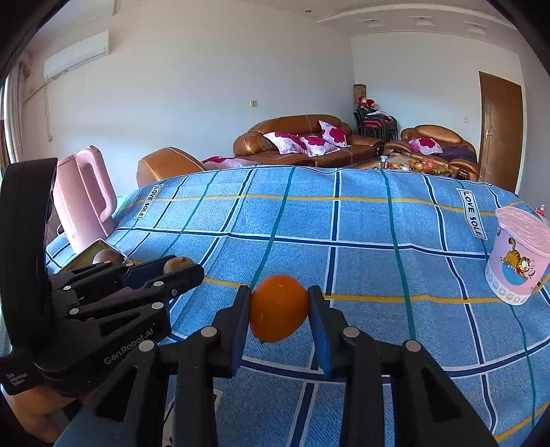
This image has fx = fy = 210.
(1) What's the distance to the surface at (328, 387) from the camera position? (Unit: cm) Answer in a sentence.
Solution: The z-distance from the camera to the surface at (328, 387) is 11.8 cm.
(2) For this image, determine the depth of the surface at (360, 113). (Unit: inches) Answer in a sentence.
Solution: In this image, the depth of the surface at (360, 113) is roughly 123.1 in.
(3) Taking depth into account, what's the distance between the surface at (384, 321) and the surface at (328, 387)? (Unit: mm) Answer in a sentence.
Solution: The vector from the surface at (384, 321) to the surface at (328, 387) has a length of 75 mm.
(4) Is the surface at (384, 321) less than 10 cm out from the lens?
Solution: No
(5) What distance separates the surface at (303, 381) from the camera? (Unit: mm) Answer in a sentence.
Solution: From the lens, the surface at (303, 381) is about 126 mm away.
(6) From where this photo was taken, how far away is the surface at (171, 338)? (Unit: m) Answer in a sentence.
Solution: The surface at (171, 338) appears at a camera distance of 0.162 m.
